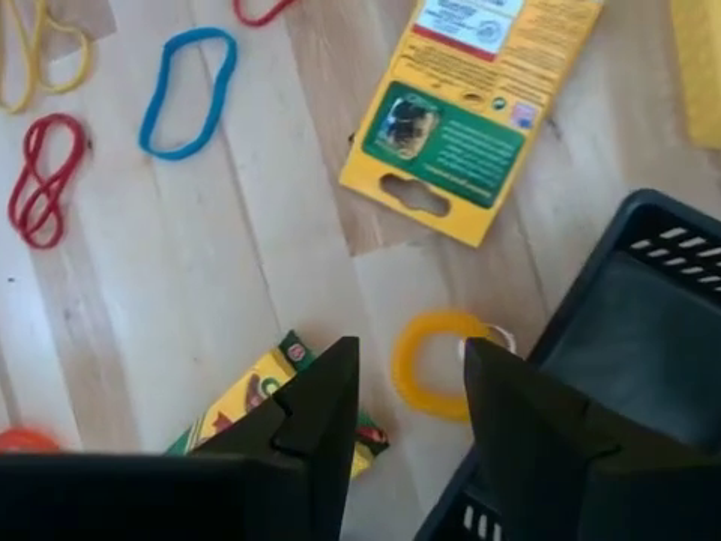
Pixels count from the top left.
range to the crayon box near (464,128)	20.4 cm
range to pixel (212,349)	24.9 cm
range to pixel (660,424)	20.0 cm
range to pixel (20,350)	27.7 cm
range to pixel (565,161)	20.7 cm
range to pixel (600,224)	20.5 cm
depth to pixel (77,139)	25.8 cm
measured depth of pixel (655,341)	19.9 cm
